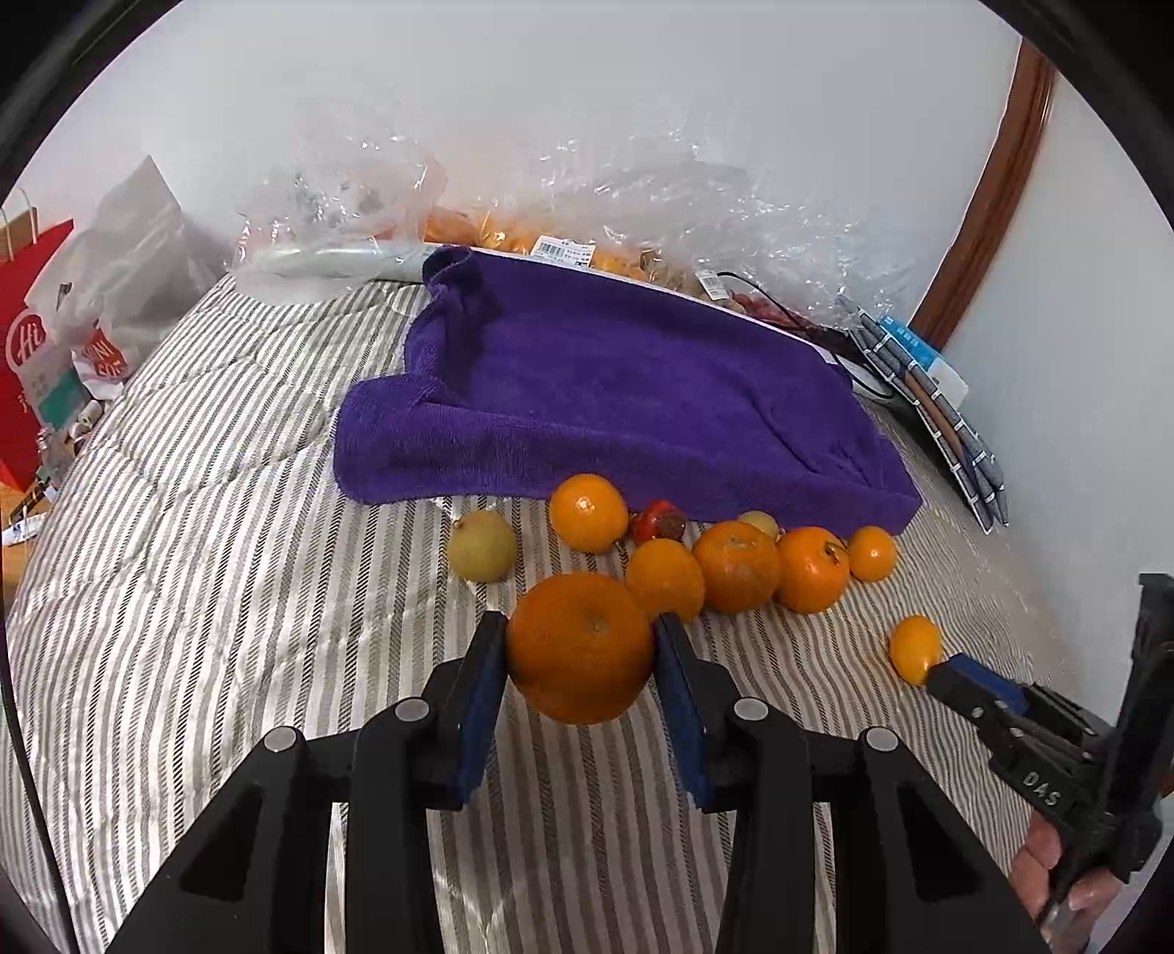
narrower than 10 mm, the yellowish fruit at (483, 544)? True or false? False.
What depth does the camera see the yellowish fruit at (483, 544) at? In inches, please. 6.4 in from the camera.
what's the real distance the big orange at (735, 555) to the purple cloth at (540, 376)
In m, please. I get 0.158 m.
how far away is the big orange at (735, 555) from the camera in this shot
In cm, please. Roughly 18.0 cm.
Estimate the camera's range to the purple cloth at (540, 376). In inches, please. Looks like 10.4 in.
